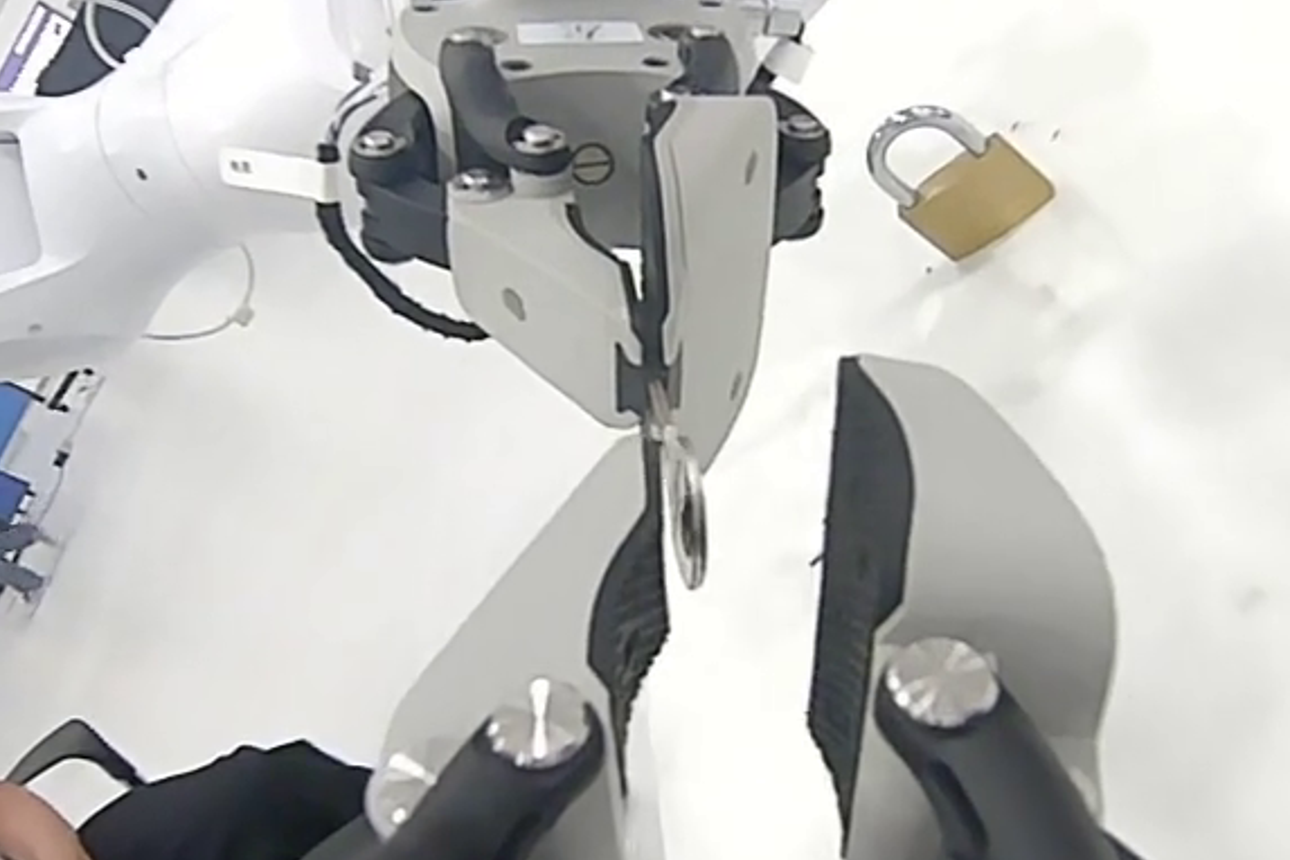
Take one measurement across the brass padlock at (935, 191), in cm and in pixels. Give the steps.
Actual size: about 3.8 cm
Endpoints: (906, 221), (989, 138)
Size in pixels = sqrt((989 - 906)^2 + (221 - 138)^2) = 117 px
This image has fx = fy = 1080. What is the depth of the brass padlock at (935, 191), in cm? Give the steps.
Distance from the camera = focal length * actual size / size in pixels = 1080 * 3.8 / 117 = 35.1 cm
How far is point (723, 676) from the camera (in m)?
0.39
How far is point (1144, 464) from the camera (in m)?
0.29
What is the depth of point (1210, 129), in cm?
32.4
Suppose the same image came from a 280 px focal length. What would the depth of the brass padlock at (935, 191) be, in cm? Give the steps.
Distance from the camera = focal length * actual size / size in pixels = 280 * 3.8 / 117 = 9.1 cm
